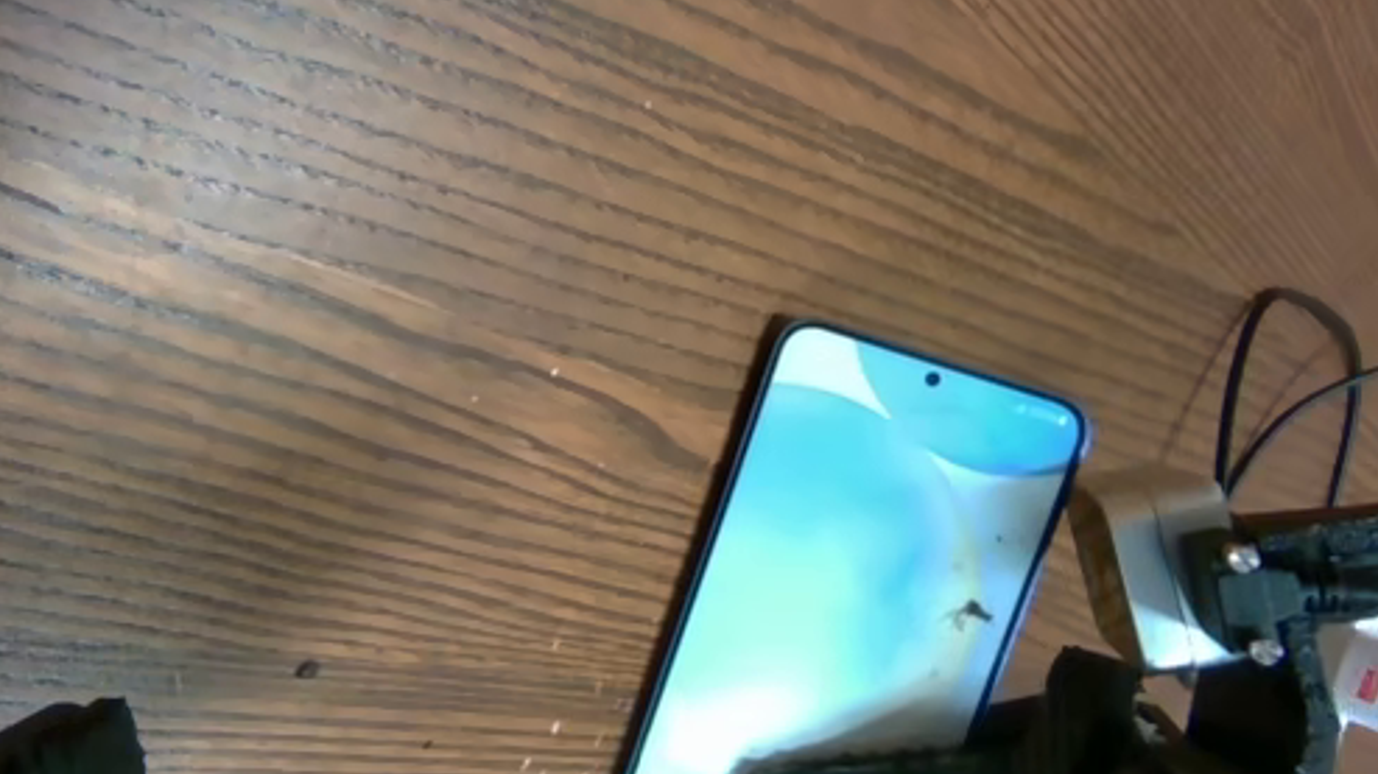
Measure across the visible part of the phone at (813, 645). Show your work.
True span ≈ 7.9 cm
Endpoints: (686, 601), (982, 705)
Span in pixels = √((982 − 686)² + (705 − 601)²) = 314 px
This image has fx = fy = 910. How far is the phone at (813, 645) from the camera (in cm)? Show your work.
Distance = focal length × true span ÷ span in pixels = 910 × 7.9 ÷ 314 = 22.9 cm
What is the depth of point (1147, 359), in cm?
34.0
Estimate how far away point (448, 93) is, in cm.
16.4
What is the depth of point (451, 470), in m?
0.184
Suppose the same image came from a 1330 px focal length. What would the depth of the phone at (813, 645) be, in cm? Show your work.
Distance = focal length × true span ÷ span in pixels = 1330 × 7.9 ÷ 314 = 33.5 cm
